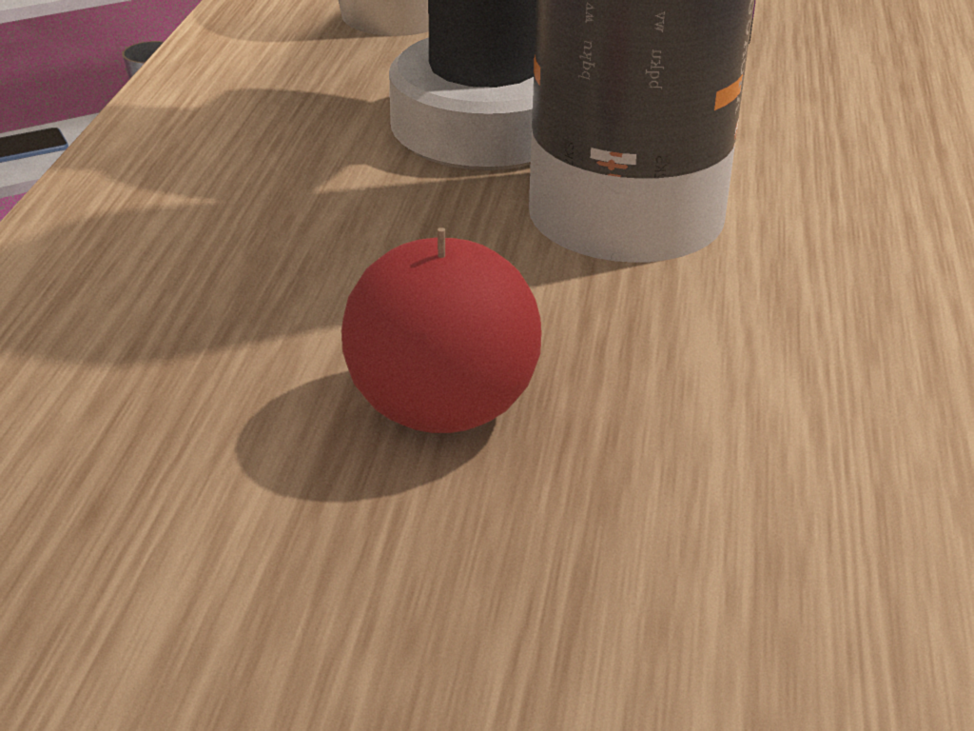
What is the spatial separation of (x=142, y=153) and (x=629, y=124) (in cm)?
24.7

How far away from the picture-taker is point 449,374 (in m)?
0.455

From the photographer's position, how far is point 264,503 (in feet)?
1.517

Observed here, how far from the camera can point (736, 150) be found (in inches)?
26.61

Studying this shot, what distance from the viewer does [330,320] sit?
55.1 centimetres

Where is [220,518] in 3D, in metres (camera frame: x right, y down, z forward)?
(-0.088, 0.050, 0.456)

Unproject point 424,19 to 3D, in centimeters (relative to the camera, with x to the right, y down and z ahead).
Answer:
(-3.5, -19.5, 78.2)

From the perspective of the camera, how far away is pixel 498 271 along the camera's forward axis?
1.539 feet

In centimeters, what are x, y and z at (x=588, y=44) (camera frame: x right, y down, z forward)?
(3.9, -12.5, 54.1)

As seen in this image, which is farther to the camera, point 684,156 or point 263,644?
point 684,156

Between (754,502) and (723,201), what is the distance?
0.178 meters

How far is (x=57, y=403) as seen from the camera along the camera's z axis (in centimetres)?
50.5

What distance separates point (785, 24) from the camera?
0.807 m

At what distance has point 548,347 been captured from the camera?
538 mm

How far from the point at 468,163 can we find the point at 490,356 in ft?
0.699

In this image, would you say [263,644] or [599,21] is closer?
[263,644]

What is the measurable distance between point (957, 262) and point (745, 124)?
14.9cm

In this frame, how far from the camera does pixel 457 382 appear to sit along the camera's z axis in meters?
0.457

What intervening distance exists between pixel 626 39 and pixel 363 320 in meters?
0.161

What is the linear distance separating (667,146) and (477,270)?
0.134 meters
